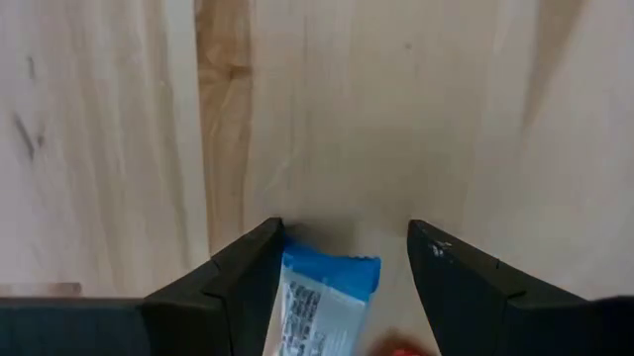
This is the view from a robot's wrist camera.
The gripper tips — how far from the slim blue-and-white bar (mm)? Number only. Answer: 23
